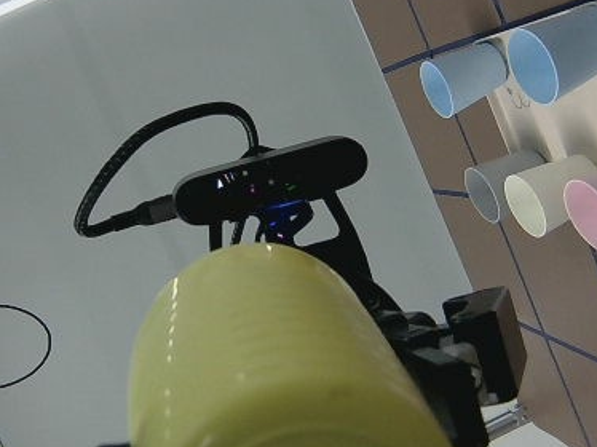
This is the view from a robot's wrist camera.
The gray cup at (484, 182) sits 98.2 centimeters from the camera.
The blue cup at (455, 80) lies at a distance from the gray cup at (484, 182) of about 16.1 centimeters.
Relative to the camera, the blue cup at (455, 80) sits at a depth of 89.6 centimeters.
